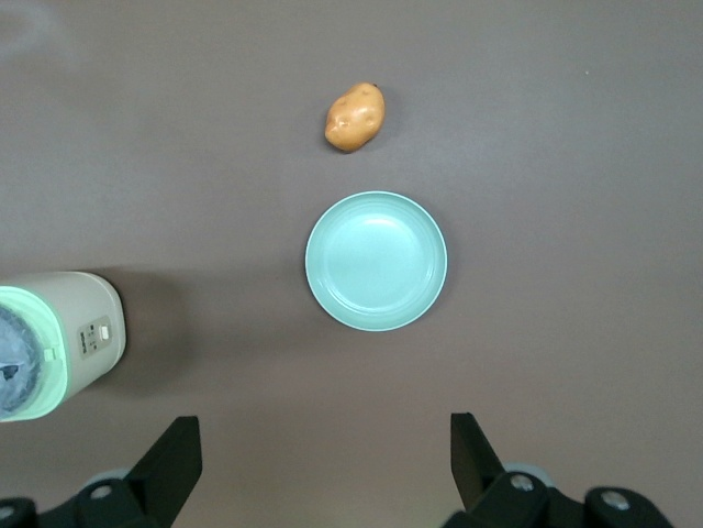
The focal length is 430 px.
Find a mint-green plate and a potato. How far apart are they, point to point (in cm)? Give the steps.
Mint-green plate: at (377, 250), depth ≈ 60.5 cm
Potato: at (355, 116), depth ≈ 54.1 cm
Difference across the image ≈ 17.2 cm
Depth difference = 60.5 - 54.1 = 6.4 cm
Distance = √(difference across the image² + depth difference²) = √(17.2² + 6.4²) = 18.4 cm
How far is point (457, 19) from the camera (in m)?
0.567
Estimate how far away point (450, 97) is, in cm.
58.2
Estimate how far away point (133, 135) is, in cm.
60.1
